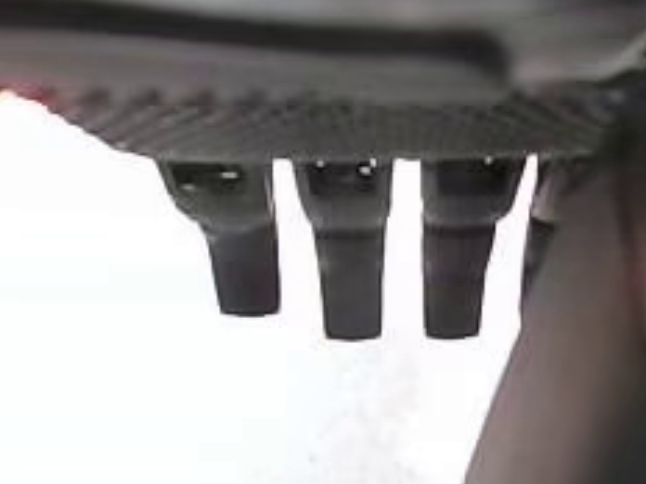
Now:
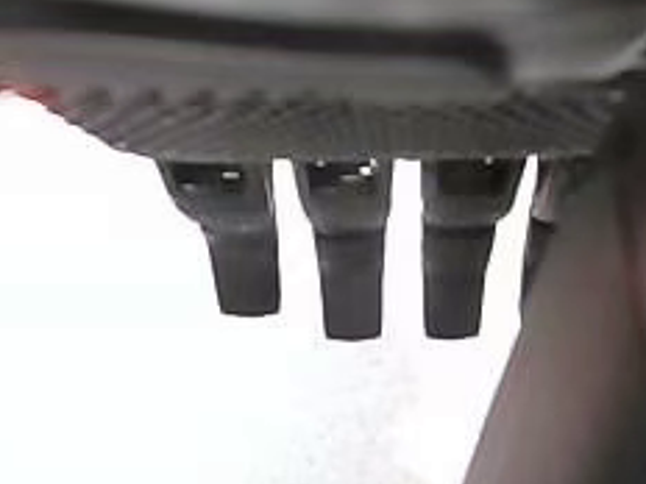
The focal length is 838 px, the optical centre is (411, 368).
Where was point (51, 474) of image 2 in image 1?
[52, 476]
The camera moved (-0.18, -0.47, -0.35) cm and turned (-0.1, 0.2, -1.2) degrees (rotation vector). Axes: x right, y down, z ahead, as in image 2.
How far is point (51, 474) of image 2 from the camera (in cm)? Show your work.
In image 1: (52, 476)
Lens distortion: small
With the camera's turn undone = (52, 476) rotated by (0.1, -0.2, 1.2) degrees = (46, 467)
Parallax in y = 467 - 474 = -7 px, too small to triangulate
Depth by eye ≈ 56.2 cm
